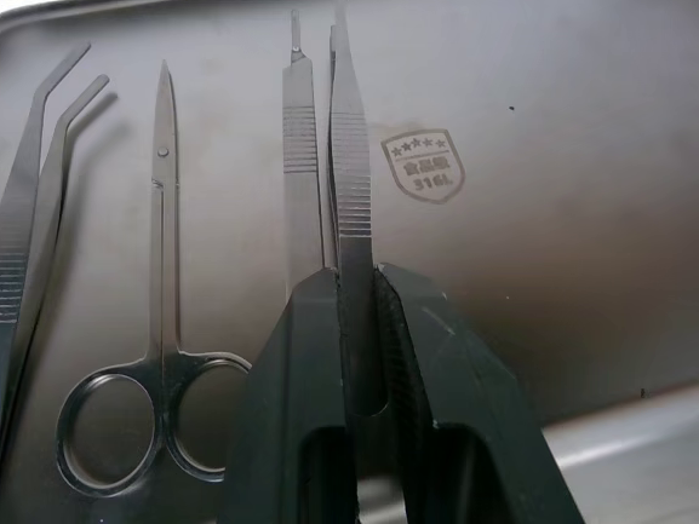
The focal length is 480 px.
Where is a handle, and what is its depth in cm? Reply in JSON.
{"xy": [143, 373], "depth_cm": 10.2}
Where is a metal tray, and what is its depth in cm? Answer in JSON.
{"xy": [551, 55], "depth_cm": 14.8}
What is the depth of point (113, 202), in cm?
12.0
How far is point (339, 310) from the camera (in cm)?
8.2
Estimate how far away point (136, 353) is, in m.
0.104
